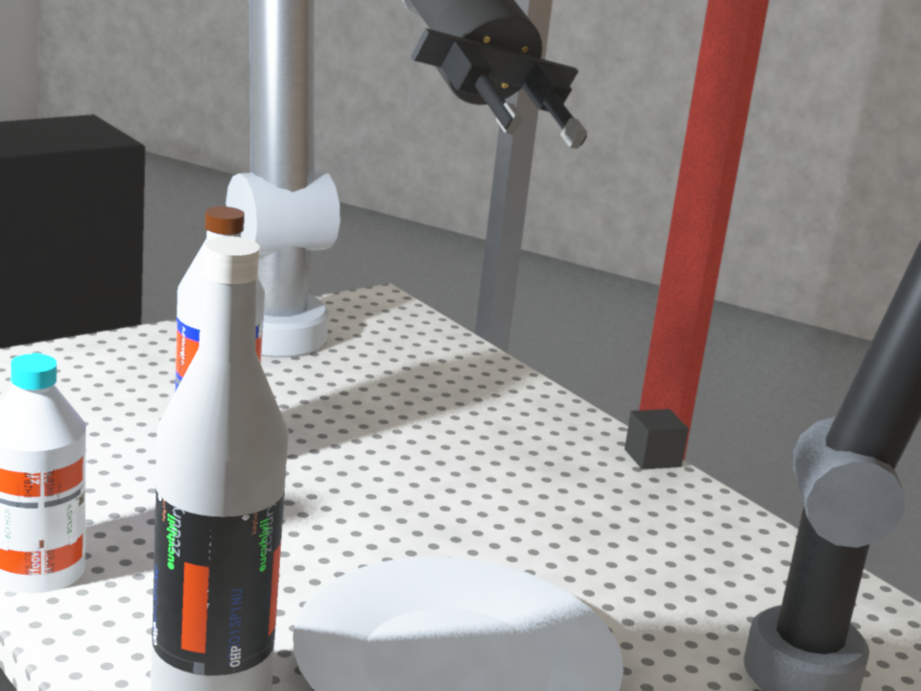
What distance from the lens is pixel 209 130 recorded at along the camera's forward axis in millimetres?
4969

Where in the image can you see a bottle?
(40, 481)

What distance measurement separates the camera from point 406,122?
4.630 metres

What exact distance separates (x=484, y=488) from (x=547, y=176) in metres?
3.311

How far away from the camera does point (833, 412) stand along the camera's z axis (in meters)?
3.713

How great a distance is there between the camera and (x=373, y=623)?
1027mm

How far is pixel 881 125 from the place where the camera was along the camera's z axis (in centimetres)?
399.2

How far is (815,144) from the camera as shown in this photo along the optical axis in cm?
408.6

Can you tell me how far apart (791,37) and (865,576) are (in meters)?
3.085

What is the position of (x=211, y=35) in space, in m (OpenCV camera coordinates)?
(-0.808, -1.004, 4.848)

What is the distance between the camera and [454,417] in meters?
1.348

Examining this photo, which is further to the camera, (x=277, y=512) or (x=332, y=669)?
(x=332, y=669)

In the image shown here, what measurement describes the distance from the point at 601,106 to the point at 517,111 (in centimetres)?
340.2

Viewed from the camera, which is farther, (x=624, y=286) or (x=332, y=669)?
(x=624, y=286)

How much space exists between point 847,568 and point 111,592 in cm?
49.9

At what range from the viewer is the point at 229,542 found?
0.863 meters

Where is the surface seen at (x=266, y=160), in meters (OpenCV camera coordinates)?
(-0.179, -0.170, 1.379)

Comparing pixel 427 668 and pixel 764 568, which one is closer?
pixel 427 668
